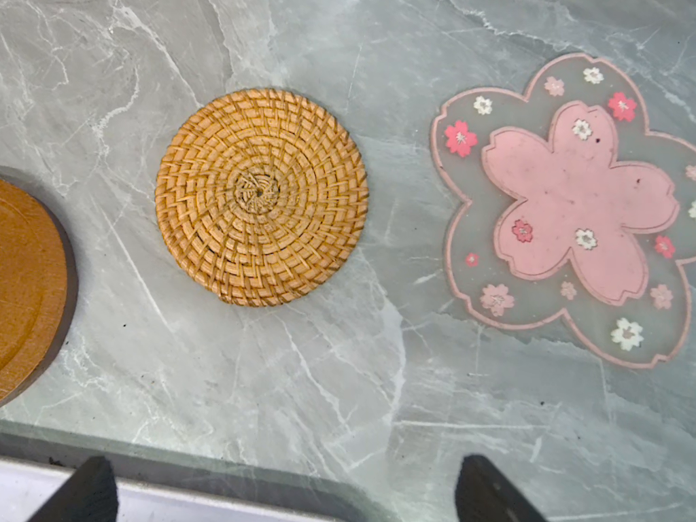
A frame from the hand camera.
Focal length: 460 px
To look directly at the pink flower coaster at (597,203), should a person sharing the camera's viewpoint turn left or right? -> right
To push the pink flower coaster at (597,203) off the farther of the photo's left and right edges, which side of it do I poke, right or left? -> right
